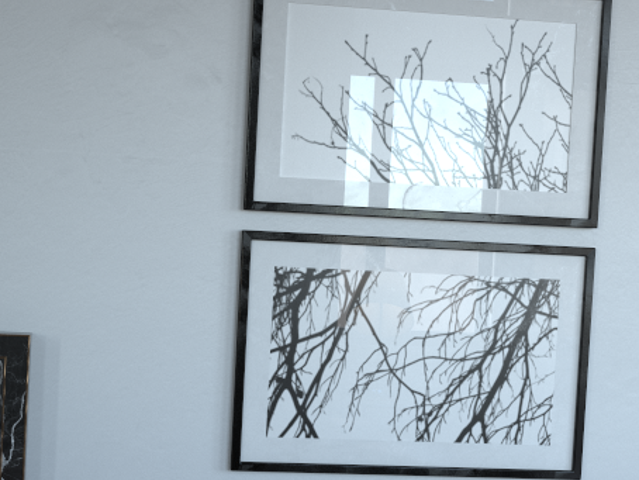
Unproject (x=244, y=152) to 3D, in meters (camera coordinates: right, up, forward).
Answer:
(-0.16, 0.19, 2.69)

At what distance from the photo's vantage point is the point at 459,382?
109 inches

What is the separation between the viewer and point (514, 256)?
278 cm

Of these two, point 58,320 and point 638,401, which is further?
point 638,401

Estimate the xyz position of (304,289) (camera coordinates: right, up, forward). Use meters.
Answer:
(-0.03, -0.11, 2.70)

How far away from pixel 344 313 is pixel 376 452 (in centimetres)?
32

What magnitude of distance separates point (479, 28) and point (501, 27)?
5 centimetres

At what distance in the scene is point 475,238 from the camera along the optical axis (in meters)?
2.78

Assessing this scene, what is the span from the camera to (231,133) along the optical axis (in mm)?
2685

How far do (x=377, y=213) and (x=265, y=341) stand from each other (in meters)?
0.37

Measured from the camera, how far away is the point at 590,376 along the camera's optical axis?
282 cm

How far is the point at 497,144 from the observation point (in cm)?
276

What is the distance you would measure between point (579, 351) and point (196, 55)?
42.0 inches

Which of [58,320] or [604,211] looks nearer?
[58,320]

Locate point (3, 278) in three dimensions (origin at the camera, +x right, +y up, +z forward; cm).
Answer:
(-67, -8, 261)

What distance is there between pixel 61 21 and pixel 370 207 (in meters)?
0.77

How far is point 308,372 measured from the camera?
8.88ft

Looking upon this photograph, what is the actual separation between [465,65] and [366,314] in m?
0.58

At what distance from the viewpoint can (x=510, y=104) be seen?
2.77m

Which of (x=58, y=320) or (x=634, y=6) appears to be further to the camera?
(x=634, y=6)

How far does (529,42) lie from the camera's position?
9.09ft
